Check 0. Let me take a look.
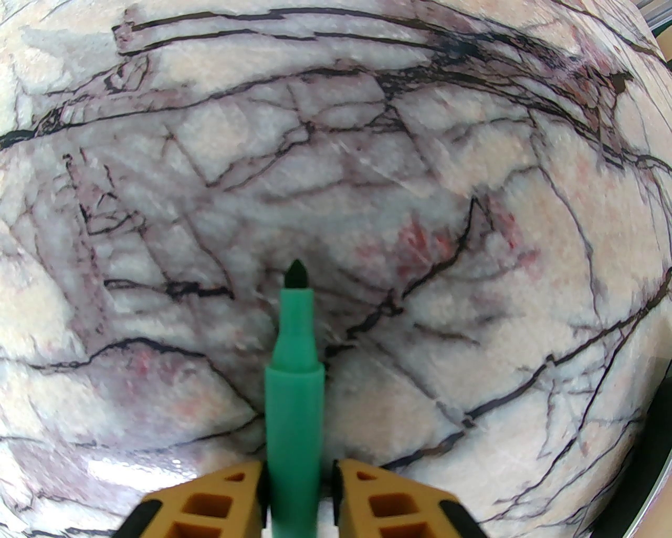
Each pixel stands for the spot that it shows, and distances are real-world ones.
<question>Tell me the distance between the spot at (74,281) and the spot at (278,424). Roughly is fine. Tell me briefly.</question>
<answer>Straight line: 3 inches.</answer>
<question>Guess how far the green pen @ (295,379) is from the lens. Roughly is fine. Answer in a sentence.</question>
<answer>Its depth is about 3 inches.</answer>
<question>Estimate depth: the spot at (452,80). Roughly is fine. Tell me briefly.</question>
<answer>Depth: 4 inches.</answer>
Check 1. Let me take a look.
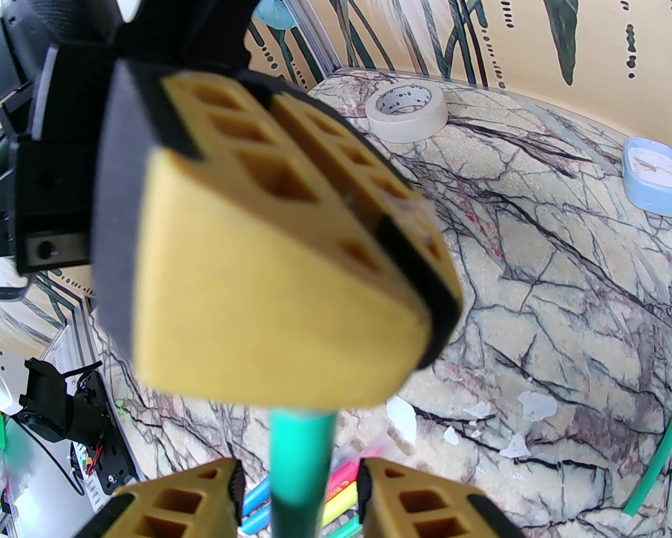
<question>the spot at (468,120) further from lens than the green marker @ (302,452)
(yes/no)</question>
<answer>yes</answer>
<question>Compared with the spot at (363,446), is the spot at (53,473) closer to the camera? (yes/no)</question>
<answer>no</answer>
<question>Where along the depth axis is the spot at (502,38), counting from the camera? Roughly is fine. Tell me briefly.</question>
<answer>14 inches or so.</answer>
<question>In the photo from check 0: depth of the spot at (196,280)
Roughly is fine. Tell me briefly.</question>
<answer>Estimated at 4 inches.</answer>
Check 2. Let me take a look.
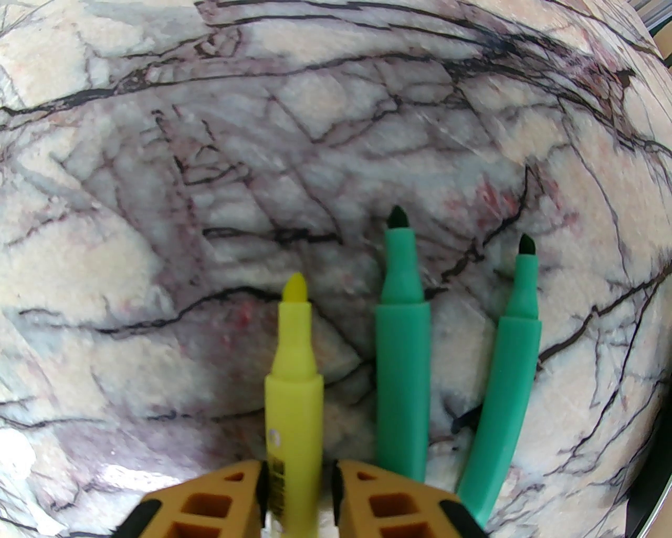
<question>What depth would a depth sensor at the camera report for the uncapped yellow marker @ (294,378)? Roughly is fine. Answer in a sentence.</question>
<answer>I'd estimate 3 inches.</answer>
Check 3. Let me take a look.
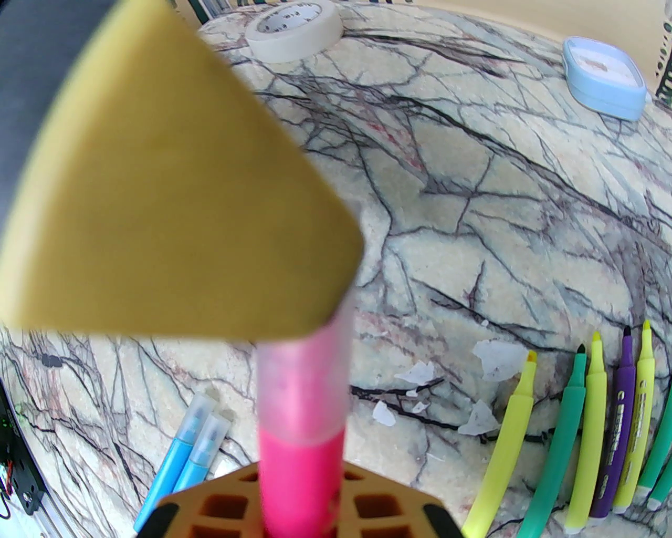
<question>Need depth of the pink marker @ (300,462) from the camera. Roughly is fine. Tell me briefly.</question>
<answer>Close to 2 inches.</answer>
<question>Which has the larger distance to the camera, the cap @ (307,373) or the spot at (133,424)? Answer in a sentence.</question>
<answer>I think the spot at (133,424).</answer>
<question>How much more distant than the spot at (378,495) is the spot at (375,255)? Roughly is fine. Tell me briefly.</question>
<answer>6 inches.</answer>
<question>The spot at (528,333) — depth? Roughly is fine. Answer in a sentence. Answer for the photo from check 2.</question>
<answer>Its depth is about 3 inches.</answer>
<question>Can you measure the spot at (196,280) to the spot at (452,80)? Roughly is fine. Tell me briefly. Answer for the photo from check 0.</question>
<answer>Looks like 4 inches.</answer>
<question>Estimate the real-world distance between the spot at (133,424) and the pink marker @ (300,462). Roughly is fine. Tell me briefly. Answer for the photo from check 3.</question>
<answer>About 9 inches, straight-line.</answer>
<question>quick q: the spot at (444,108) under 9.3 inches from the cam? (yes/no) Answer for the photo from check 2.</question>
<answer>yes</answer>
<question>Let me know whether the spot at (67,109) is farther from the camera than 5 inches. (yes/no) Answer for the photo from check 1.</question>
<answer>no</answer>
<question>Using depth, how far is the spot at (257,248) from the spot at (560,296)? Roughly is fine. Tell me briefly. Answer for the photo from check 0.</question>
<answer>Roughly 4 inches in a straight line.</answer>
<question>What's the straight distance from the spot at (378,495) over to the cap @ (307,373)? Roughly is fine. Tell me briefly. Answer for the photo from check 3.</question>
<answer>Straight line: 2 inches.</answer>
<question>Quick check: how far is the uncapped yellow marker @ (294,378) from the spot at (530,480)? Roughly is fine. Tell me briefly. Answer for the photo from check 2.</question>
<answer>Straight line: 4 inches.</answer>
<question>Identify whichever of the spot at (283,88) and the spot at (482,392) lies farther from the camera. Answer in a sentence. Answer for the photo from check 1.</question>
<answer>The spot at (482,392) is deeper.</answer>
